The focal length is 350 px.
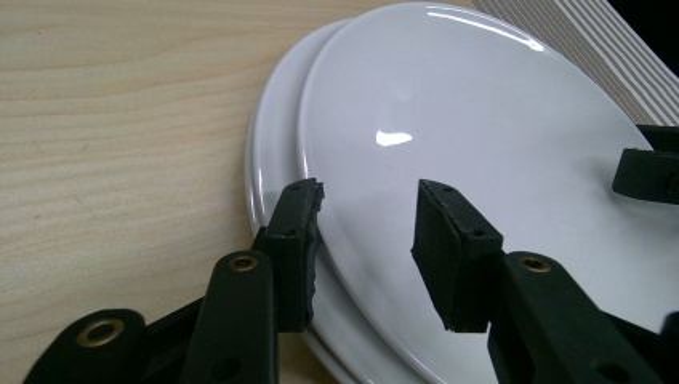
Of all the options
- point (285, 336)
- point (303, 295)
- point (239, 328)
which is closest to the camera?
point (239, 328)

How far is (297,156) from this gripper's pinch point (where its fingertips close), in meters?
0.032

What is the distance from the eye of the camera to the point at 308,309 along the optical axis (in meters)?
0.078

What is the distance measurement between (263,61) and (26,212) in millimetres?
115

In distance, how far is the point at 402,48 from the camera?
0.181m

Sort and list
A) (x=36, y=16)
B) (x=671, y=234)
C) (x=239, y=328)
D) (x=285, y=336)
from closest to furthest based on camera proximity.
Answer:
1. (x=239, y=328)
2. (x=285, y=336)
3. (x=36, y=16)
4. (x=671, y=234)

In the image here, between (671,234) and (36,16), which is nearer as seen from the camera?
(36,16)

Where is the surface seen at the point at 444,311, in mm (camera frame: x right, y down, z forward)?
(24, 27, 79)

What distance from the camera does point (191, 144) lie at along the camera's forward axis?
139 millimetres

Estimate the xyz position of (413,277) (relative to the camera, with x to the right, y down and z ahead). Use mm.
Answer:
(24, 28, 113)

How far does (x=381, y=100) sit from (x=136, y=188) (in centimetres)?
11.3

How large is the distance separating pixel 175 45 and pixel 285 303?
5.46 inches

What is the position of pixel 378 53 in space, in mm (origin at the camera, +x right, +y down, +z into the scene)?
(20, -70, 174)

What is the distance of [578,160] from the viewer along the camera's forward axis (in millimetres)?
193

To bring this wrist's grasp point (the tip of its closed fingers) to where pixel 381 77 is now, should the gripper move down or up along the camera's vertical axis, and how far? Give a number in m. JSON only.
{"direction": "up", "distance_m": 0.065}

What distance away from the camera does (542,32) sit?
0.325 m

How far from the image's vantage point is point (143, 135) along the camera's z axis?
0.438 feet

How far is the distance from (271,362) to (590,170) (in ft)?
0.683

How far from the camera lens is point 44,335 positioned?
9.7cm

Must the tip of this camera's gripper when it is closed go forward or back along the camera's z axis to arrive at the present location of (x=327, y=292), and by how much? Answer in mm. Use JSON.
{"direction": "back", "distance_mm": 19}

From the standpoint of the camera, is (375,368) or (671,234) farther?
(671,234)

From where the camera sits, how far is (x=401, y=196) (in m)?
0.149

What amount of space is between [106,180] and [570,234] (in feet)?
0.675

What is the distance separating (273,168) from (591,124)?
7.40 inches

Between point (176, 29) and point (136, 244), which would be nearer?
point (136, 244)

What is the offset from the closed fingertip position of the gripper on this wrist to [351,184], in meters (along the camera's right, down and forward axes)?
(-0.005, -0.010, 0.017)

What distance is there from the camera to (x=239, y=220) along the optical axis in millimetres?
133
